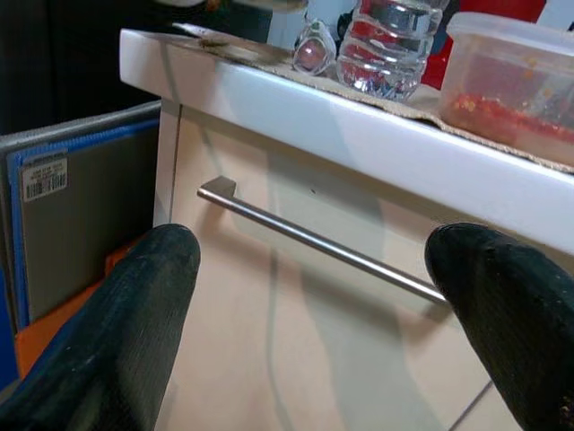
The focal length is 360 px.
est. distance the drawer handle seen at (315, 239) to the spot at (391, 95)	5 inches.
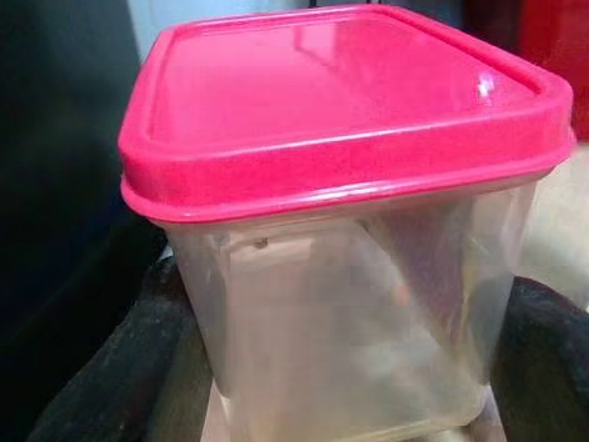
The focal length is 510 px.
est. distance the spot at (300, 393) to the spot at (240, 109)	2 inches.
